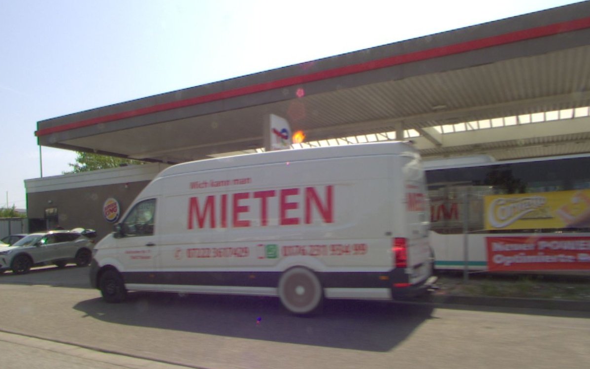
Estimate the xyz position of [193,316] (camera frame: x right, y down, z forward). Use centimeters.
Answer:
(-185, 229, 850)

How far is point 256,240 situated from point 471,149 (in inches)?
711

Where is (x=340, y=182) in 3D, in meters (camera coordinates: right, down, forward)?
(0.72, -0.03, 7.85)

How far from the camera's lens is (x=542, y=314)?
311 inches

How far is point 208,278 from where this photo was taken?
8751mm

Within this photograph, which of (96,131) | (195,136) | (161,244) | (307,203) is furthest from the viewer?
(195,136)

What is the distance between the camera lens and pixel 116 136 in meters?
18.3

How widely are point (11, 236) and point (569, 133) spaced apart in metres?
28.4

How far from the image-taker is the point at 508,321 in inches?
296

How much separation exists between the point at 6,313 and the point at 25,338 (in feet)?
8.57

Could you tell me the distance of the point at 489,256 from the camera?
10.4 m

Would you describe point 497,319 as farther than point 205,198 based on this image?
No

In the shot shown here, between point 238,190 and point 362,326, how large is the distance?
3.17 meters

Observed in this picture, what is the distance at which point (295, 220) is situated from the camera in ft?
26.6

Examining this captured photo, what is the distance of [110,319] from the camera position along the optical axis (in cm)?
855

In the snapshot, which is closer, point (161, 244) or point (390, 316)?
point (390, 316)

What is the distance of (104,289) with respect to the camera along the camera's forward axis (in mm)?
10007

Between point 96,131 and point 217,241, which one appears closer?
point 217,241

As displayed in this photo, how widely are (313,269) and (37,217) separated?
24.5 meters

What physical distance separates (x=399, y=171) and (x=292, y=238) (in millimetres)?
2018

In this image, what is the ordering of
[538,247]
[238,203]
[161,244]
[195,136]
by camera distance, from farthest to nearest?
[195,136] → [538,247] → [161,244] → [238,203]

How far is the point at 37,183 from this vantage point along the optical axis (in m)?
27.2

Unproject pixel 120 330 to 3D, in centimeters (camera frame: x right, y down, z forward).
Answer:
(-286, 229, 760)
